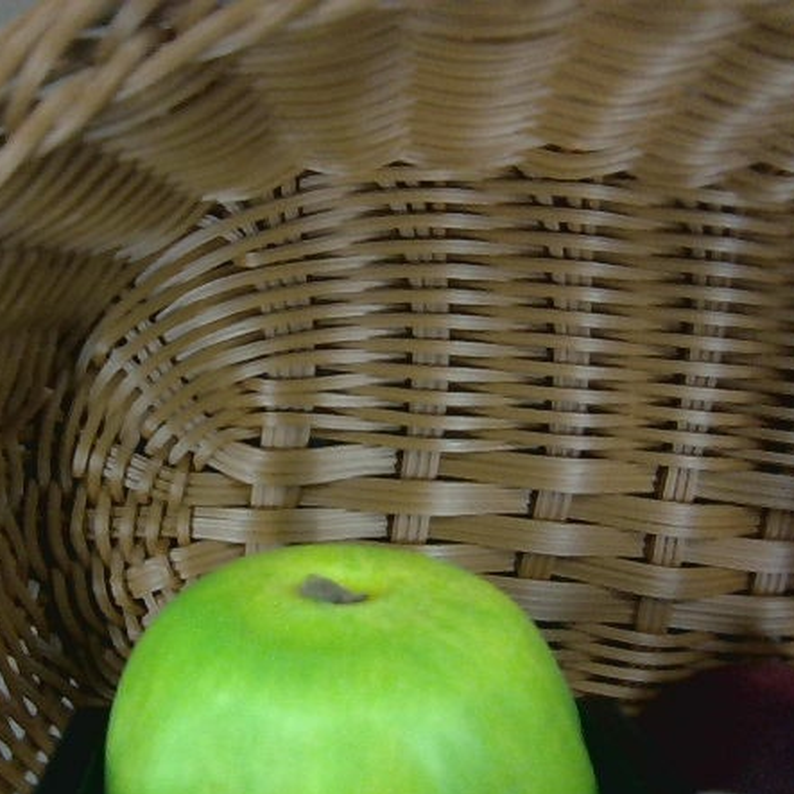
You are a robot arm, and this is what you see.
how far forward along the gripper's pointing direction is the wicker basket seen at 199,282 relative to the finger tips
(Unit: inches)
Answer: 1.4 inches from the fingertips.
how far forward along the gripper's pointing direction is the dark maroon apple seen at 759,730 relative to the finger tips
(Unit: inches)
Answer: 0.9 inches from the fingertips.
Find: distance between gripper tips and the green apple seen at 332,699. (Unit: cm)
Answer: Distance is 4.3 centimeters.
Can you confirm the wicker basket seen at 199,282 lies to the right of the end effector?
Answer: no
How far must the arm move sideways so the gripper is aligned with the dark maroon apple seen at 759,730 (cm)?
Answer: Something like 9.4 centimeters right.
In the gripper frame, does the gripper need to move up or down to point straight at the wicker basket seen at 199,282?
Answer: Move up.
